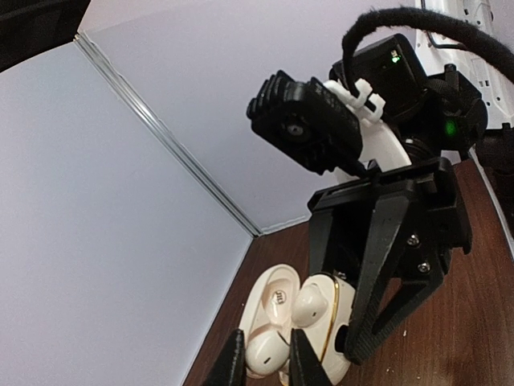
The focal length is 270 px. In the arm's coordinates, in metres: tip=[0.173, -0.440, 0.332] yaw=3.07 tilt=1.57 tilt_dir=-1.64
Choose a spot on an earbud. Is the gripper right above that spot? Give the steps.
Earbud: pixel (311, 305)
Going straight down, the gripper lands at: (266, 341)
Gap right in the picture: about 0.017 m
Gap up in the picture: about 0.014 m
Picture right, in the arm's axes = (cos(yaw), sin(yaw)) = (cos(3.07), sin(3.07)) = (-0.997, 0.072)
Picture up, in the arm's axes = (-sin(yaw), cos(yaw)) = (-0.072, -0.997)
Move = gap right * picture right + gap up * picture up = 0.017 * (-0.997, 0.072) + 0.014 * (-0.072, -0.997) = (-0.018, -0.013) m
New position = tip + move = (0.173, -0.440) + (-0.018, -0.013) = (0.155, -0.453) m
Length of the move = sqrt((-0.018)^2 + (-0.013)^2) = 0.022 m
Lined up (within 0.02 m)? 0.022 >= 0.02, so no
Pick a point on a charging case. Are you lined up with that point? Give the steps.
Charging case: pixel (275, 289)
Going straight down, the gripper lands at: (266, 341)
Gap right in the picture: about 0.008 m
Gap up in the picture: about 0.021 m
Picture right, in the arm's axes = (cos(yaw), sin(yaw)) = (cos(3.07), sin(3.07)) = (-0.997, 0.072)
Picture up, in the arm's axes = (-sin(yaw), cos(yaw)) = (-0.072, -0.997)
Move = gap right * picture right + gap up * picture up = 0.008 * (-0.997, 0.072) + 0.021 * (-0.072, -0.997) = (-0.009, -0.020) m
New position = tip + move = (0.173, -0.440) + (-0.009, -0.020) = (0.164, -0.460) m
Length of the move = sqrt((-0.009)^2 + (-0.020)^2) = 0.022 m
Lined up (within 0.02 m)? 0.022 >= 0.02, so no
